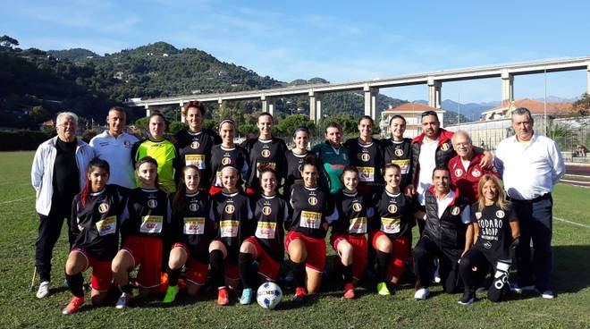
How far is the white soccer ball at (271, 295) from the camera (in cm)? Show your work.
Endpoints: (269, 281), (269, 309)
Real size: about 24.7 cm
Size in pixels = 309 - 281 = 28 px
Focal length: about 450 px
Distance = focal length * real size / size in pixels = 450 * 24.7 / 28 = 397.0 cm
